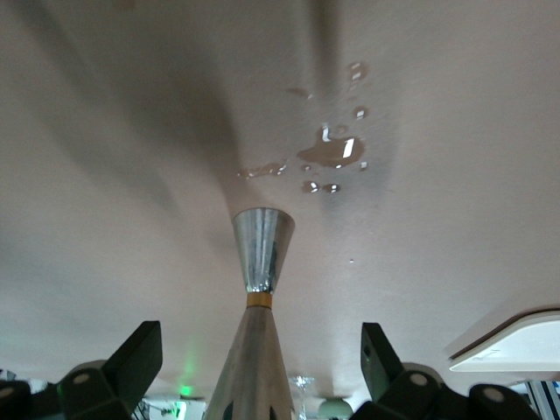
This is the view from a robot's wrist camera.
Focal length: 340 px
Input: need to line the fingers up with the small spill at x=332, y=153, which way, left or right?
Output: right
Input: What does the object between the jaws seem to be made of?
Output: It seems to be made of shiny metal.
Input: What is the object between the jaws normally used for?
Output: It is normally used to measure liquids for mixing drinks.
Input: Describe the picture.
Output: A silvery double-cone jigger with a gold-coloured band sits between two black gripper jaws, near a small puddle and drops of clear liquid on a pale surface.
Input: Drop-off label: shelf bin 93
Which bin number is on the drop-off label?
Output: Bin 93
